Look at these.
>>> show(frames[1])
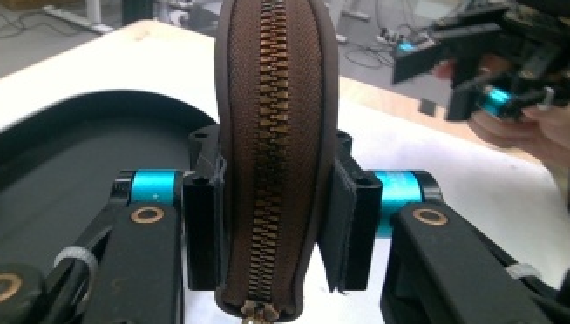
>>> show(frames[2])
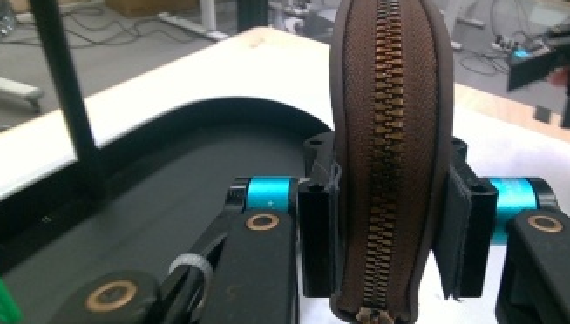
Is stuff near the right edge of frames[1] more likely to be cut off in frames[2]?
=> yes
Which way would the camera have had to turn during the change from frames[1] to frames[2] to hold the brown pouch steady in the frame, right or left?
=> right
